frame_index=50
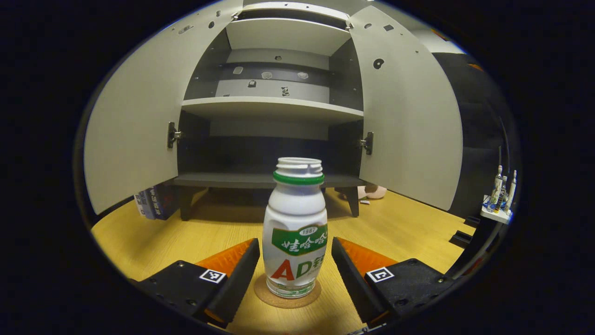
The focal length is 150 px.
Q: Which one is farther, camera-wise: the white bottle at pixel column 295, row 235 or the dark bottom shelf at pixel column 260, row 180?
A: the dark bottom shelf
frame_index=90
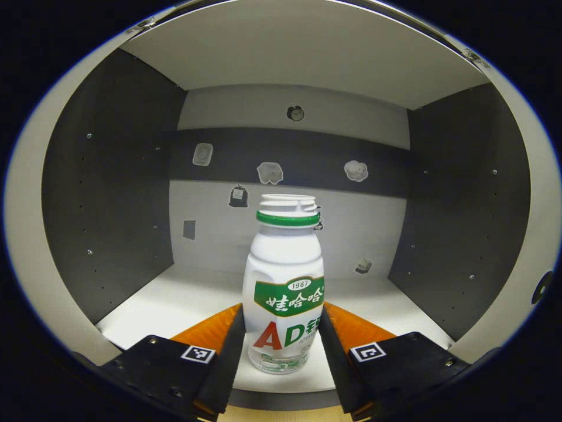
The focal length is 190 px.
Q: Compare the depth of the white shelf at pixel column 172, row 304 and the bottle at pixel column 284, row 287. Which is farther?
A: the white shelf
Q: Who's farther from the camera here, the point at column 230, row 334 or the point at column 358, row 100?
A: the point at column 358, row 100
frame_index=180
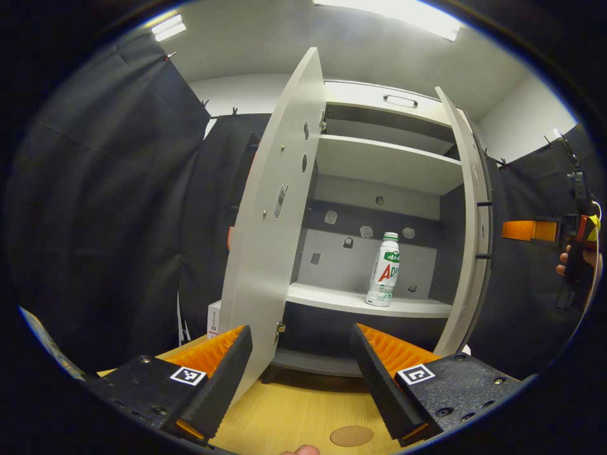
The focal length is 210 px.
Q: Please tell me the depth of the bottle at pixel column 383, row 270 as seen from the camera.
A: 43.3cm
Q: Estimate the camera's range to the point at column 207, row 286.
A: 81.7cm
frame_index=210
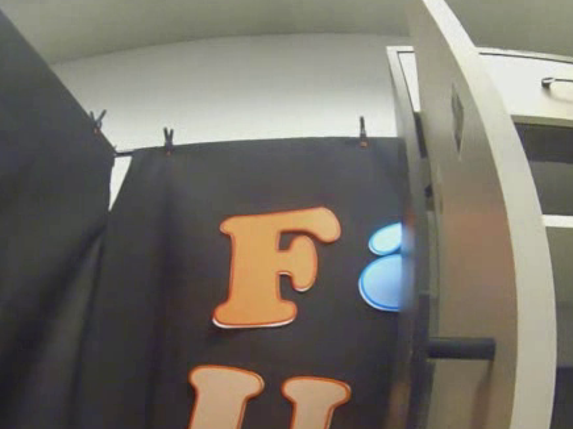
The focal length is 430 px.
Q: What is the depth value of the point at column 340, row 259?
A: 86.2cm
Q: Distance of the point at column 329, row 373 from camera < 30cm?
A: no
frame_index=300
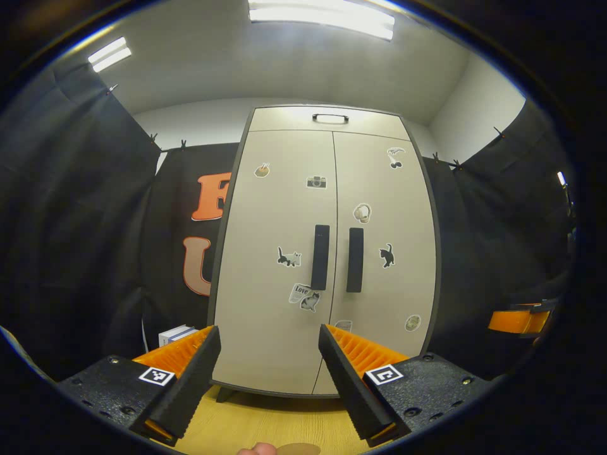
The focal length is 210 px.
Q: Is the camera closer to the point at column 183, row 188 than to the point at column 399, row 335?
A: no
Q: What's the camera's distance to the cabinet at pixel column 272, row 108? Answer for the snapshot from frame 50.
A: 32.4cm
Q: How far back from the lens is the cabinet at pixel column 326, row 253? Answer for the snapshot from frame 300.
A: 39.2cm
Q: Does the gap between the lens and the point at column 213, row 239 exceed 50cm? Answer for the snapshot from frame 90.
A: no
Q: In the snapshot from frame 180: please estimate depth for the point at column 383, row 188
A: 69.8cm
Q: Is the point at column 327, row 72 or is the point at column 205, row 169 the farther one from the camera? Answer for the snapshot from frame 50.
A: the point at column 327, row 72
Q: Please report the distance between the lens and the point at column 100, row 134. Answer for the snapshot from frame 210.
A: 100.6cm
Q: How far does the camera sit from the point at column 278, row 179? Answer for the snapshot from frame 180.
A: 24.3cm
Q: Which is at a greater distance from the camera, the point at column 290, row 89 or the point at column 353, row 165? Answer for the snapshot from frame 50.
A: the point at column 290, row 89
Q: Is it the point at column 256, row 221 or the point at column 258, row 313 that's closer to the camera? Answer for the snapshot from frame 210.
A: the point at column 258, row 313
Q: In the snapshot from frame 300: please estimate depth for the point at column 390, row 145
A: 49.2cm
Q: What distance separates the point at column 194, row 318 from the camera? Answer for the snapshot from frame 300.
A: 75.3cm
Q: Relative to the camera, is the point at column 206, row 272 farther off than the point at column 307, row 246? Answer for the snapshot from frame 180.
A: yes
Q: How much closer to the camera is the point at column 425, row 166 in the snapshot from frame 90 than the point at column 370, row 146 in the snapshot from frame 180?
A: 20.6cm
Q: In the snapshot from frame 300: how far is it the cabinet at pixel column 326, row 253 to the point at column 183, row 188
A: 91.4cm
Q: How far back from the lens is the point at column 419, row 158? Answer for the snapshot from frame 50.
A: 19.3cm
